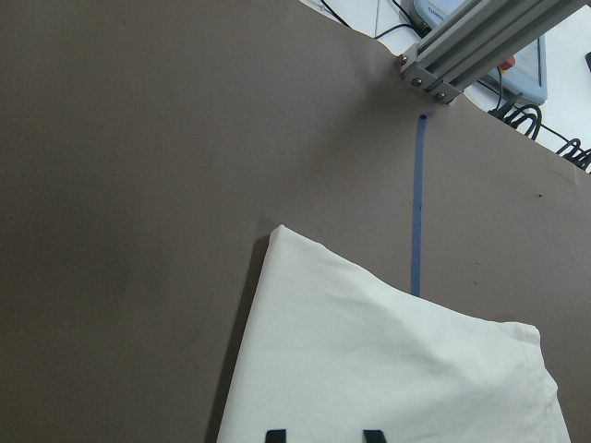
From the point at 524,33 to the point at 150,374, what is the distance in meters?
0.399

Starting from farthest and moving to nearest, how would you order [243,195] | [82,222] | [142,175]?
1. [243,195]
2. [142,175]
3. [82,222]

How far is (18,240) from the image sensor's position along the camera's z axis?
23.3 cm

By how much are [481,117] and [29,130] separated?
44.4cm

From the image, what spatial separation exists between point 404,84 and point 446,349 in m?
0.260

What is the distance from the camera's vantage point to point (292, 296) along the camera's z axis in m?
0.301

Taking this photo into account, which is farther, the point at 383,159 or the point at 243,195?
the point at 383,159

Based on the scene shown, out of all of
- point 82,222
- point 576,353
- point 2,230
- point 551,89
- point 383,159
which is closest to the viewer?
point 2,230

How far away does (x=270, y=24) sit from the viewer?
375mm

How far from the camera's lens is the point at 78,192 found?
0.256 meters

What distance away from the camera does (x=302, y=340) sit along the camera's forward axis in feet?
0.966

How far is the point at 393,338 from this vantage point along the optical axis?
13.07 inches

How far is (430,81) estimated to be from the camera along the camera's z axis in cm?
43.1

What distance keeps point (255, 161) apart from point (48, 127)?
136mm

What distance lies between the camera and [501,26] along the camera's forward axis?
0.368 meters

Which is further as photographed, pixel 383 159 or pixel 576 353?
pixel 576 353

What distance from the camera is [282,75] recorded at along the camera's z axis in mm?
363

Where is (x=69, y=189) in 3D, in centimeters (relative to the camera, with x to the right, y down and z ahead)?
(-13.4, -2.0, 25.4)

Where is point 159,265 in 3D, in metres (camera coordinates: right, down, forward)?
(-0.084, 0.026, 0.265)

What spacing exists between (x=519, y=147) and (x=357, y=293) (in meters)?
0.320

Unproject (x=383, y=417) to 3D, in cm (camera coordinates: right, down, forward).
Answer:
(6.2, 13.7, 30.4)

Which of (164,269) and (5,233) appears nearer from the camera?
(5,233)

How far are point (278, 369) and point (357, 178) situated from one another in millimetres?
173
